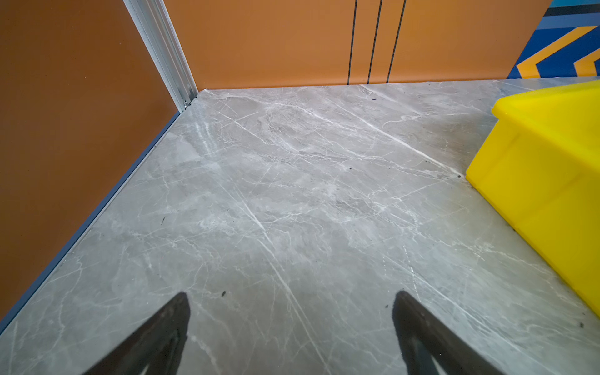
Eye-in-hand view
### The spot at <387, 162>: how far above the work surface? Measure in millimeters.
0 mm

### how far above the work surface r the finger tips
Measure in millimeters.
70 mm

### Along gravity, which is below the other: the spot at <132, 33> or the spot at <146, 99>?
the spot at <146, 99>

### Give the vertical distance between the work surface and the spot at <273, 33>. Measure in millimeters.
73 mm

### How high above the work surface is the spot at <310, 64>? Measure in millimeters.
22 mm

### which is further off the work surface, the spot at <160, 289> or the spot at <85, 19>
the spot at <85, 19>

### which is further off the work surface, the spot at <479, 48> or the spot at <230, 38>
the spot at <230, 38>

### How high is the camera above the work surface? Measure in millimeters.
173 mm

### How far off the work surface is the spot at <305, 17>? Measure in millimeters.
91 mm

